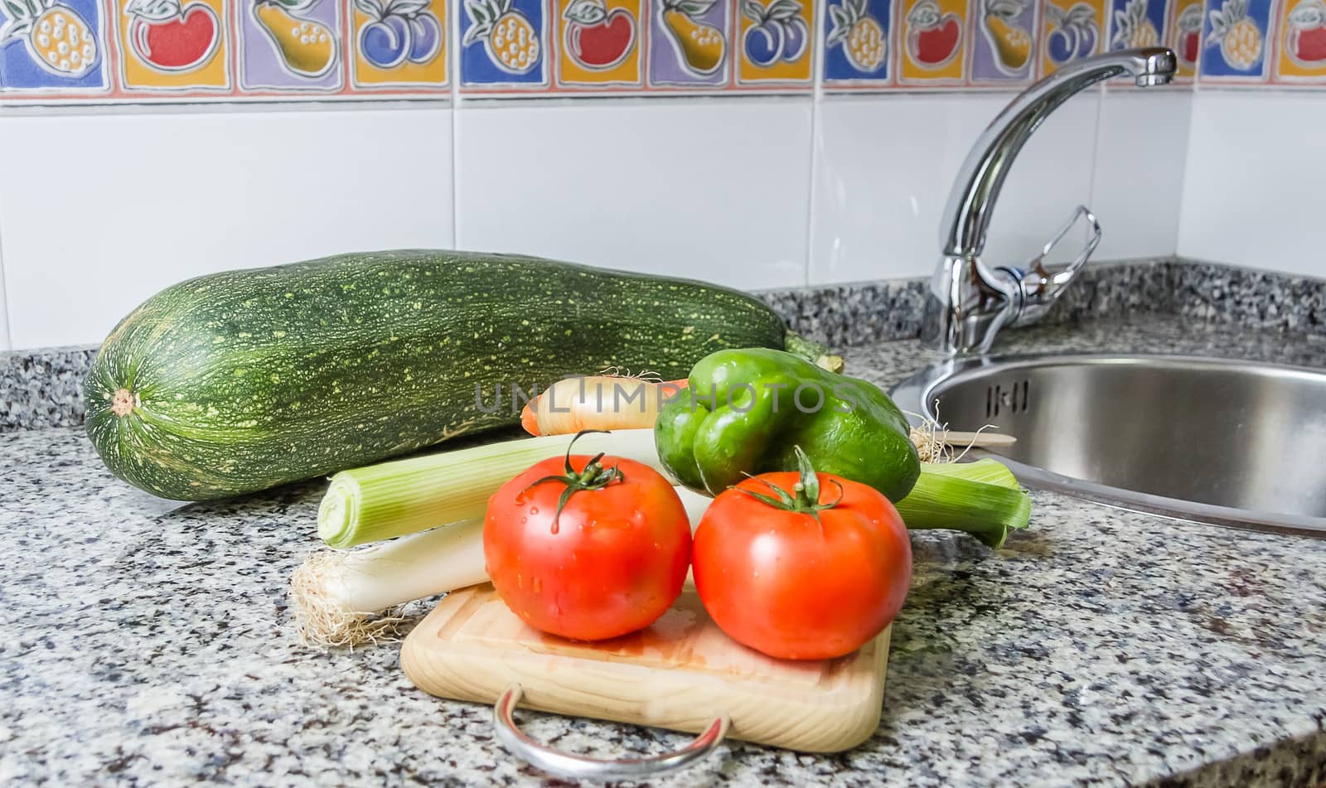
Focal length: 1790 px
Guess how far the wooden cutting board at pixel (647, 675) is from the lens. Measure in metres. 0.664m
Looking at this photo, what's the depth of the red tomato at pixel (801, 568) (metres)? 0.651m
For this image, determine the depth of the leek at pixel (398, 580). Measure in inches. 28.5in
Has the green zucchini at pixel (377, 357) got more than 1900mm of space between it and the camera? No
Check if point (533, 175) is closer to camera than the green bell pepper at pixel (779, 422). No
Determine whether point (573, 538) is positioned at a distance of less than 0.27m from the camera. No
